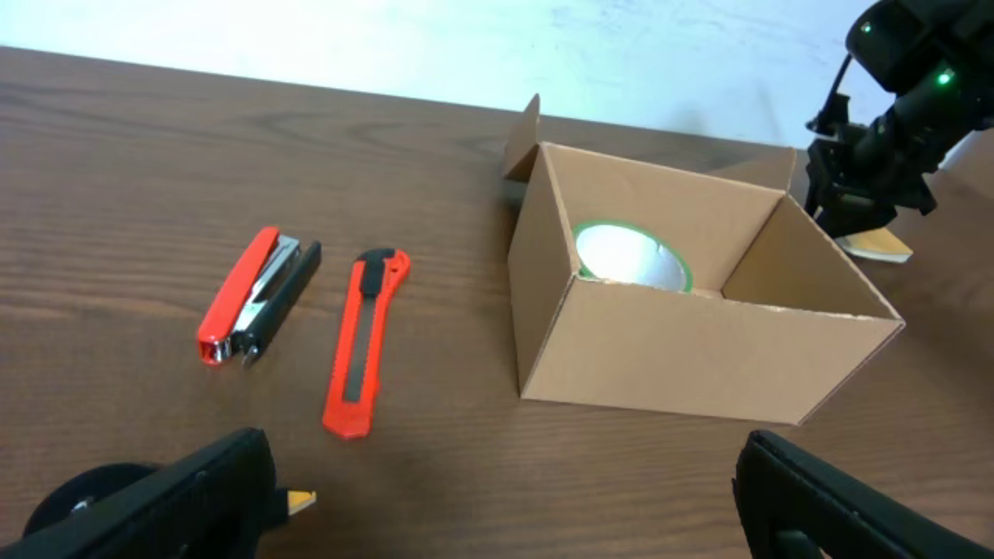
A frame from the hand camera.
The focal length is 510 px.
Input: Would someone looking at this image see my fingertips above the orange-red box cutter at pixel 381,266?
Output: nope
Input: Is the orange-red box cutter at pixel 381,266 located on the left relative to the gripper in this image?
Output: yep
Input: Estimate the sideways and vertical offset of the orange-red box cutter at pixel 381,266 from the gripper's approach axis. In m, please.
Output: 0.081 metres left / 0.069 metres down
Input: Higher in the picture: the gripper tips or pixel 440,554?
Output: the gripper tips
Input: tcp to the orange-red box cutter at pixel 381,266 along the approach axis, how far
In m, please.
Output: 0.239 metres
